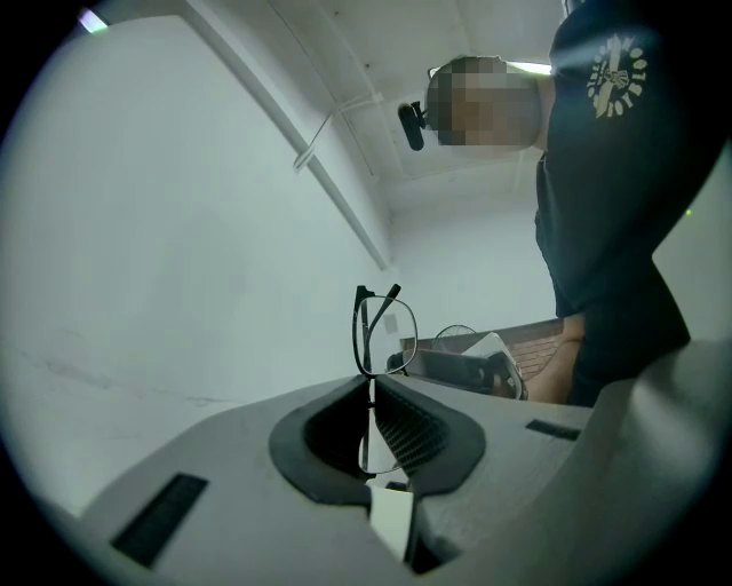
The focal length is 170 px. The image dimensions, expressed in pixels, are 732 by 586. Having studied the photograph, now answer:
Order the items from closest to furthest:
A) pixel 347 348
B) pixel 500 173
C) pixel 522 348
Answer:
pixel 347 348
pixel 522 348
pixel 500 173

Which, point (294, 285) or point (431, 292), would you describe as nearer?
point (294, 285)

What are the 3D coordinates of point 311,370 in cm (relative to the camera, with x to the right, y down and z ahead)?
(-21.8, 31.1, 63.2)

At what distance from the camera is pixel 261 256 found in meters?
0.501

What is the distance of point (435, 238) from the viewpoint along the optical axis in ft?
5.971

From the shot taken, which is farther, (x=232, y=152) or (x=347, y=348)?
(x=347, y=348)

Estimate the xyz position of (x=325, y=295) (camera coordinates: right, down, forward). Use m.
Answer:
(-0.196, 0.019, 0.804)

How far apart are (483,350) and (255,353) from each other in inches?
21.19

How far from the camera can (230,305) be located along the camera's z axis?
38.9 cm

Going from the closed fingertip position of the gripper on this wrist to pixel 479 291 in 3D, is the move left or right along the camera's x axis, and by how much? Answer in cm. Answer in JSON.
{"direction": "right", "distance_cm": 101.3}

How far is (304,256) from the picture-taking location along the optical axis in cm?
70.2

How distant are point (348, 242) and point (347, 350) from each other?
0.686 metres

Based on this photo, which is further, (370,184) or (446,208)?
(446,208)

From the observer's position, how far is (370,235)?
1357 mm

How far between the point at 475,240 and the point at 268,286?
1895 mm

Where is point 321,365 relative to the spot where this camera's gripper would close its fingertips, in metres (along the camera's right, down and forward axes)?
(-0.201, 0.265, 0.587)

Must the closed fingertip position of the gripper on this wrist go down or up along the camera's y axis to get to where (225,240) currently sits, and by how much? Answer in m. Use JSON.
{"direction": "up", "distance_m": 0.194}

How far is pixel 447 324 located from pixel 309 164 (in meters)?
1.537

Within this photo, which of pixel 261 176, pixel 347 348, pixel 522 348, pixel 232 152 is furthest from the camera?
pixel 522 348

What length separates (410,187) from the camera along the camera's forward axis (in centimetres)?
187.7

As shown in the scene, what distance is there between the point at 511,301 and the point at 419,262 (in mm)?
966

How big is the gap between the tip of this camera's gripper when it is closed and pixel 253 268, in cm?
52.1

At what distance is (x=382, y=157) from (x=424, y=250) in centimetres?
113.7

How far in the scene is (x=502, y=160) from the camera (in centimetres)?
137.4

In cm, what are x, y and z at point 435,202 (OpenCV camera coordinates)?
(87.8, -115.7, 199.6)

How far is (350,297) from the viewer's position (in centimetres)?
103.6

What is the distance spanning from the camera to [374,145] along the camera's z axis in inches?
59.36
